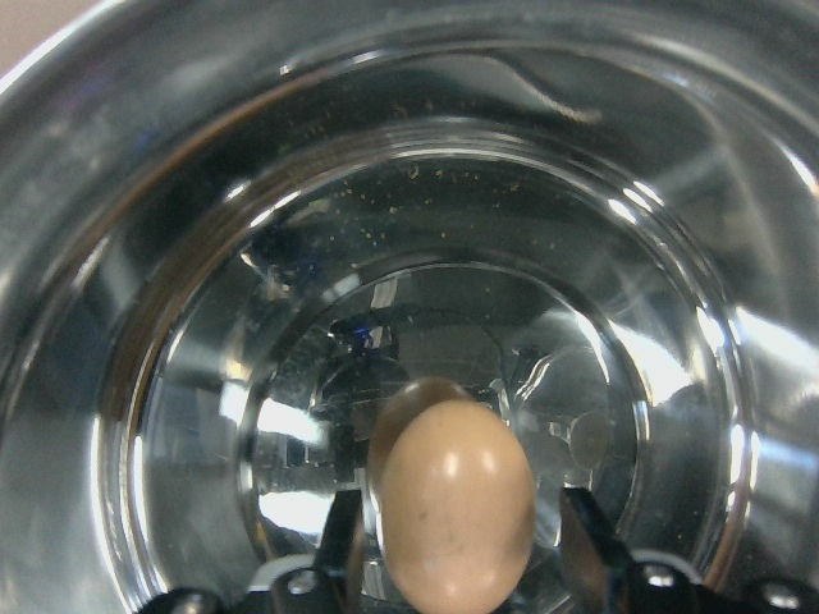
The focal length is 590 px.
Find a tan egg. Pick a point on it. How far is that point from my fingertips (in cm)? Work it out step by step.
Where the fingertips would meet: pixel (458, 521), depth ≈ 16.0 cm
Tan egg: pixel (460, 512), depth ≈ 15.9 cm
Forward = object depth − fingertip depth = 15.9 − 16.0 = -0.1 cm
Right of the fingertips ≈ 0.0 cm
Down from the fingertips ≈ -0.3 cm
Straight-line distance = √(forward² + right² + down²) = √((-0.1)² + 0.0² + (-0.3)²) = 0.3 cm
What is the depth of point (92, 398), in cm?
14.5
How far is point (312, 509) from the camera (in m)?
0.190
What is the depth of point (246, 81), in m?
0.116
